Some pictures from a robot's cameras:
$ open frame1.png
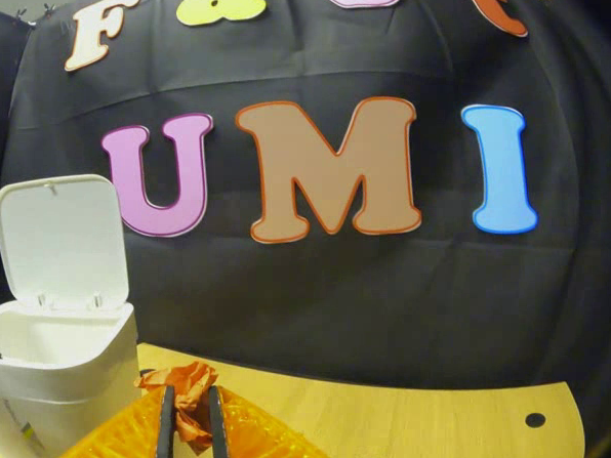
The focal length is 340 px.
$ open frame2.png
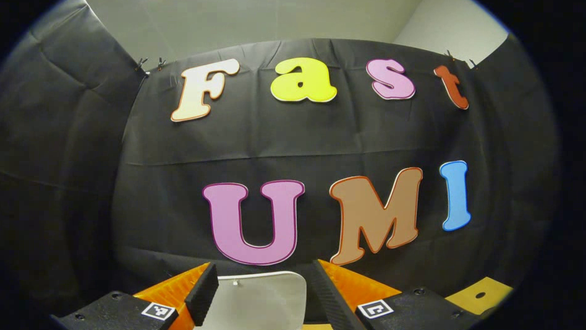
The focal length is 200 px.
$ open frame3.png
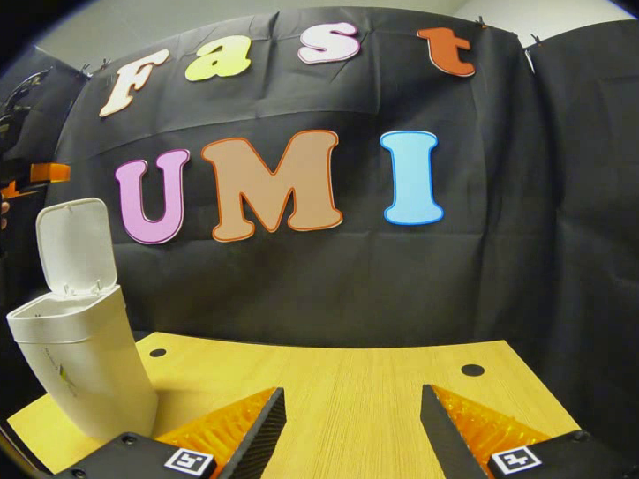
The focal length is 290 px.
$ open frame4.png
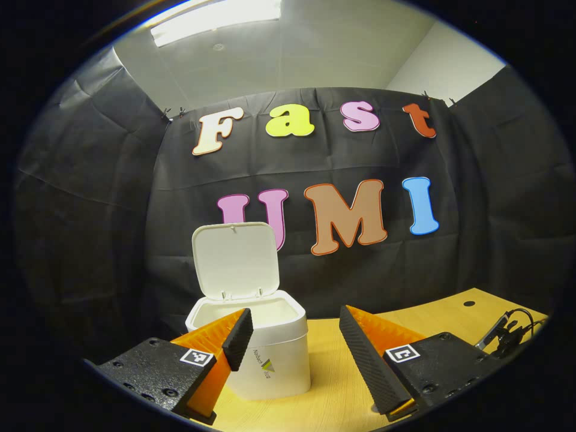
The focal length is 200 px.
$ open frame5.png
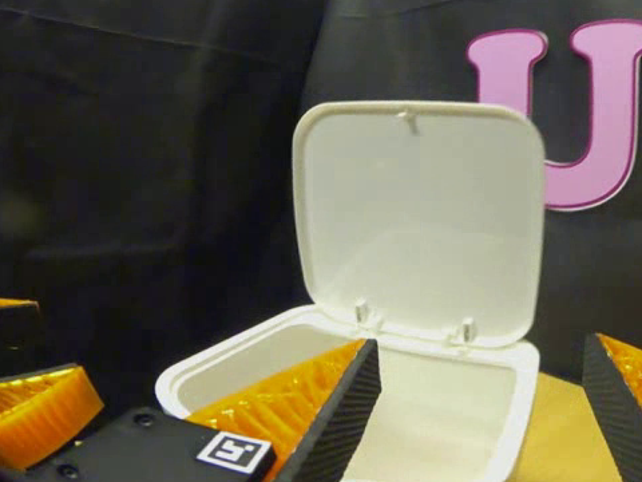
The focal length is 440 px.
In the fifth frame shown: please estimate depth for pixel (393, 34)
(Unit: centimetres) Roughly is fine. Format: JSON {"estimate_cm": 76}
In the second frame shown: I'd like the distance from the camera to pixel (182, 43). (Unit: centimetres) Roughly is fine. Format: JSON {"estimate_cm": 135}
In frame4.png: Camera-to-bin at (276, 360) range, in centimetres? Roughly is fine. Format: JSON {"estimate_cm": 23}
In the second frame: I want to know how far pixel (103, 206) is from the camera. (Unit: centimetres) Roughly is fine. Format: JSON {"estimate_cm": 42}
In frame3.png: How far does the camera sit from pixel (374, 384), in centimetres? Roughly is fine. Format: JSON {"estimate_cm": 52}
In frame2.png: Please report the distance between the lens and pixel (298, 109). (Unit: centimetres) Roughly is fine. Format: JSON {"estimate_cm": 60}
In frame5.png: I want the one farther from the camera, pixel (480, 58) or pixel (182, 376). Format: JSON {"estimate": "pixel (480, 58)"}
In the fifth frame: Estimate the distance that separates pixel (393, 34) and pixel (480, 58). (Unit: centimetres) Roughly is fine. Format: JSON {"estimate_cm": 22}
